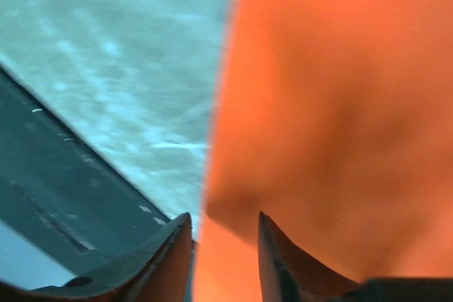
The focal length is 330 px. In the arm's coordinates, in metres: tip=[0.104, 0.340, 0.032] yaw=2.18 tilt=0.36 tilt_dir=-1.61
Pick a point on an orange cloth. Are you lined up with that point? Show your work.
Orange cloth: at (357, 122)
Spot straight below the gripper: (234, 199)
Gap right in the picture ≈ 0.047 m
Gap up in the picture ≈ 0.049 m
Picture right, in the arm's axes = (cos(yaw), sin(yaw)) = (cos(2.18), sin(2.18)) = (-0.572, 0.820)
Picture up, in the arm's axes = (-sin(yaw), cos(yaw)) = (-0.820, -0.572)
Move = gap right × picture right + gap up × picture up = 0.047 × (-0.572, 0.820) + 0.049 × (-0.820, -0.572) = (-0.067, 0.011) m
New position = tip + move = (0.104, 0.340) + (-0.067, 0.011) = (0.037, 0.351) m
Length of the move = √((-0.067)² + 0.011²) = 0.068 m
Lined up (within 0.02 m)? 0.068 ≥ 0.02, so no
